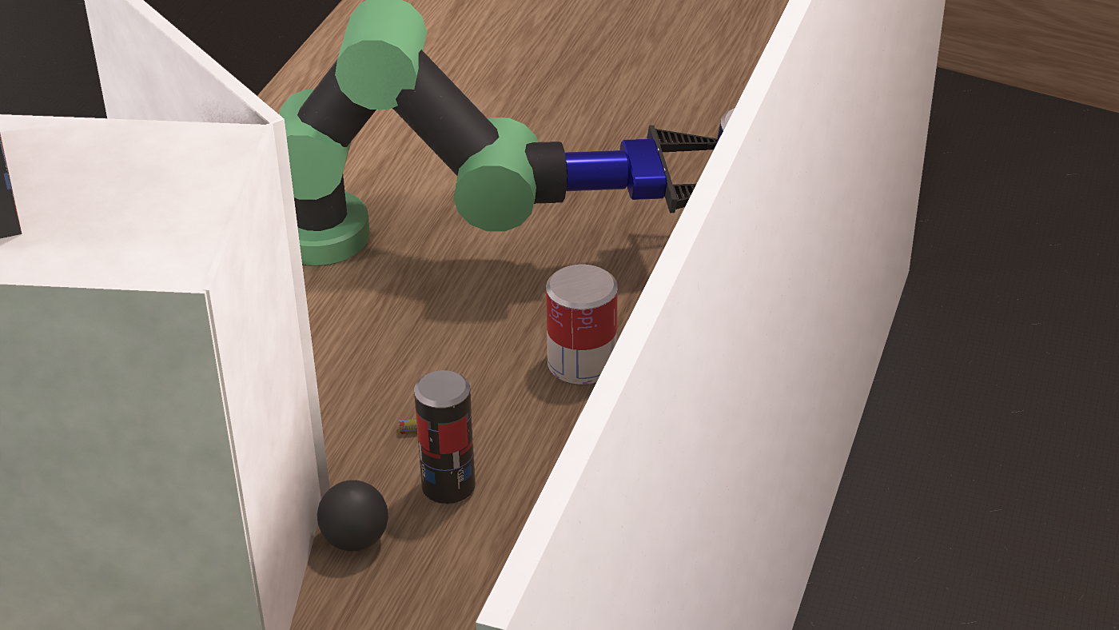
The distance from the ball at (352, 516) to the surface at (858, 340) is 1.25 metres.
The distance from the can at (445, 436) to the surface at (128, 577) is 0.34 metres.
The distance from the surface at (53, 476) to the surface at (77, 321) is 0.17 metres.
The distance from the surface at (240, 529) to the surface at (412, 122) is 0.62 metres.
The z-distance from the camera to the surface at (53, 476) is 1.48 metres.
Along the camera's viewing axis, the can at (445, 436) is 1.74 metres out.
